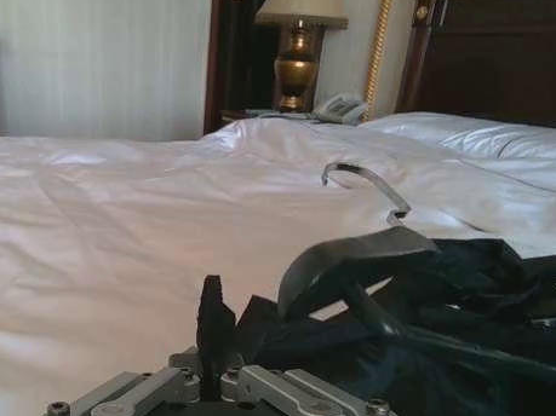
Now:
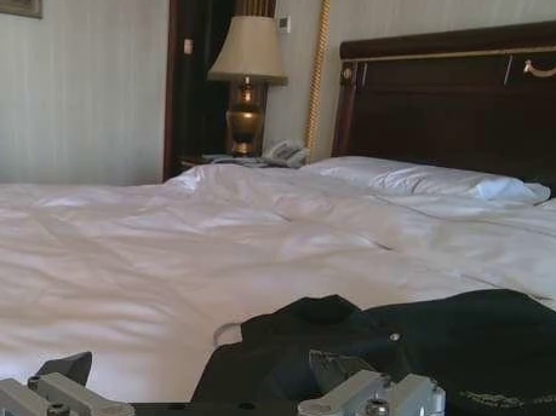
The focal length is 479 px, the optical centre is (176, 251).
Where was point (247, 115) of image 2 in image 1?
[299, 64]
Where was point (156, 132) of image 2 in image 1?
[198, 85]
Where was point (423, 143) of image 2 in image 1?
[511, 96]
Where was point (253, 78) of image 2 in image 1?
[308, 20]
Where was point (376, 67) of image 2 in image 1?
[458, 3]
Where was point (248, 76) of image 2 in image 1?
[302, 18]
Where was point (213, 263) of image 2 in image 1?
[248, 243]
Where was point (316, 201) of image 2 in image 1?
[382, 164]
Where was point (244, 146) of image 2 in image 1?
[293, 100]
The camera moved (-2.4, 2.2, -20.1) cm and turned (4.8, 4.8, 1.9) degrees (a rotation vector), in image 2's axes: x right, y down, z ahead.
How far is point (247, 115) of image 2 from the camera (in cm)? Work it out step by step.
Same point in image 1: (299, 64)
Lens distortion: small
With the camera's turn undone = (299, 64) rotated by (-4.8, -4.8, -1.9) degrees = (249, 108)
Shift in y = 108 - 115 = -7 px, too small to triangulate
Depth ≈ 262.6 cm
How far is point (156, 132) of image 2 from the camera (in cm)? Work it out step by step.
Same point in image 1: (198, 85)
Lens distortion: small
With the camera's turn undone = (198, 85) rotated by (-4.8, -4.8, -1.9) degrees = (153, 129)
Shift in x = 153 - 156 = -3 px, too small to triangulate
Depth ≈ 389.7 cm
